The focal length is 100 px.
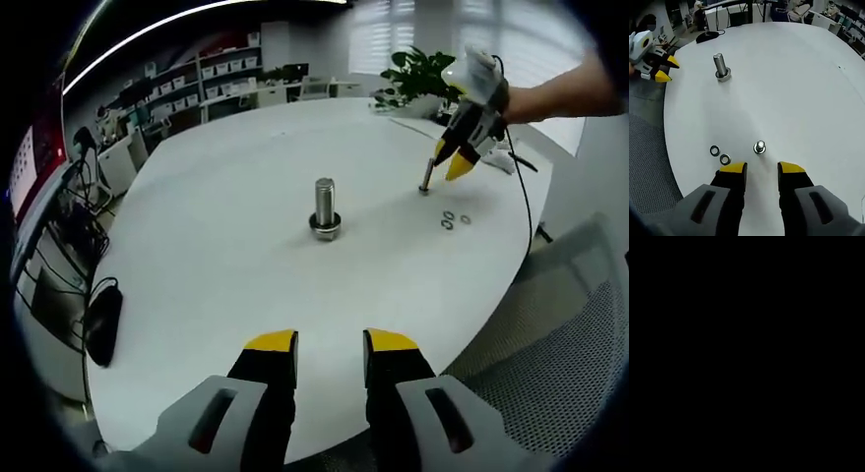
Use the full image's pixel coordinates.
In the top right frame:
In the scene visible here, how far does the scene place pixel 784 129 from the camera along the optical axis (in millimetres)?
176

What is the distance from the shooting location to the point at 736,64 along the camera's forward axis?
0.255m

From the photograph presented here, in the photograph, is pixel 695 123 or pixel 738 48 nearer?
pixel 695 123

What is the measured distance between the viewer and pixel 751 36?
327mm

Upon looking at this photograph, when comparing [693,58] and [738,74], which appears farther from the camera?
[693,58]

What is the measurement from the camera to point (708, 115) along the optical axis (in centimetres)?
20.1

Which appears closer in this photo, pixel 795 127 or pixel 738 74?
pixel 795 127

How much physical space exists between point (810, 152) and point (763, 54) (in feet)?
0.938

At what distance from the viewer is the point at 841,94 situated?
0.194 meters

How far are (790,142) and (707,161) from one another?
0.152 metres

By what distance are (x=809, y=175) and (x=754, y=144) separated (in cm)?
11.6

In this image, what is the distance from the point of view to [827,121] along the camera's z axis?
17.2 centimetres

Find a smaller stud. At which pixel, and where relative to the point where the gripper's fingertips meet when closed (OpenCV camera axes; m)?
(760, 147), offset (-0.004, -0.008, 0.036)

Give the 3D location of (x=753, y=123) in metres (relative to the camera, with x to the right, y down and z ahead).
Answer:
(0.011, 0.009, 0.187)

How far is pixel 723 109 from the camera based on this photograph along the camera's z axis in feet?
0.664

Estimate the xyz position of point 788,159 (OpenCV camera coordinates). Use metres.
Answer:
(0.070, 0.072, 0.155)

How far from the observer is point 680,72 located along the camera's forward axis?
0.902 feet

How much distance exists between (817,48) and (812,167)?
0.440 metres
